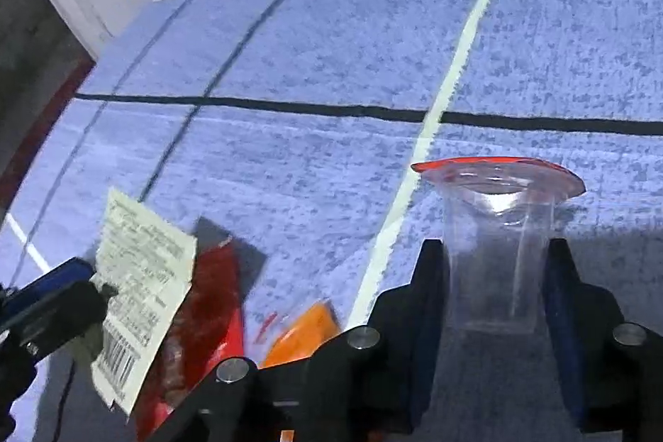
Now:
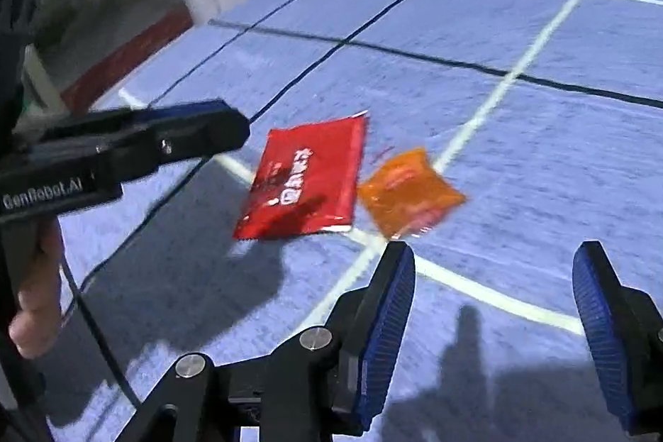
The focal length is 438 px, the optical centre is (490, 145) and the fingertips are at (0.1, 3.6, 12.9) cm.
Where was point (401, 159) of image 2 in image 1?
[294, 338]
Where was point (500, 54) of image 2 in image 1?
[411, 79]
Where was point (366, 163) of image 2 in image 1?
[250, 337]
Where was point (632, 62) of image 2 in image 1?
[618, 53]
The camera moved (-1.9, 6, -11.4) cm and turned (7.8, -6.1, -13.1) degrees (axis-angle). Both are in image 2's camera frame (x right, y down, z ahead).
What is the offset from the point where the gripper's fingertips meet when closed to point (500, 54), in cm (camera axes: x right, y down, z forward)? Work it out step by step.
Match in image 1: (411, 79)
Lens distortion: small
With the camera's turn undone = (411, 79) rotated by (-7.8, 6.1, 13.1) degrees = (469, 129)
Shift in y = 129 − 54 = 75 px
Pixels from centre = 129 − 145 = -16 px
Depth = (focal length × move down − pixels from centre × move ahead) ÷ shift = (438 × 6 − (-16) × (-11.4)) ÷ 75 = (2628 − 182.4) ÷ 75 = 2445.6 ÷ 75 = 32.6 cm
Right of the camera = (x − centre x) × depth ÷ focal length = (500 − 490) × 32.6 ÷ 438 = 0.7 cm
Down from the camera = (y − centre y) × depth ÷ focal length = (54 − 145) × 32.6 ÷ 438 = -6.8 cm
Offset = (right, down, depth) − fingertips = (0.7, -6.8, 32.6) − (0.1, 3.6, 12.9) = (0.6, -10.4, 19.7) cm
Between the fingers? no
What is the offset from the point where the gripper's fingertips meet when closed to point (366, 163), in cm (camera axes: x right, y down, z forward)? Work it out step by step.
Match in image 1: (250, 337)
Lens distortion: too large to triangulate
Depth by eye ≈ 25.3 cm
Right of the camera ≈ -7.4 cm
Down from the camera ≈ 1.1 cm
Offset = (right, down, depth) − fingertips = (-7.4, 1.1, 25.3) − (0.1, 3.6, 12.9) = (-7.5, -2.5, 12.4) cm
Between the fingers? no
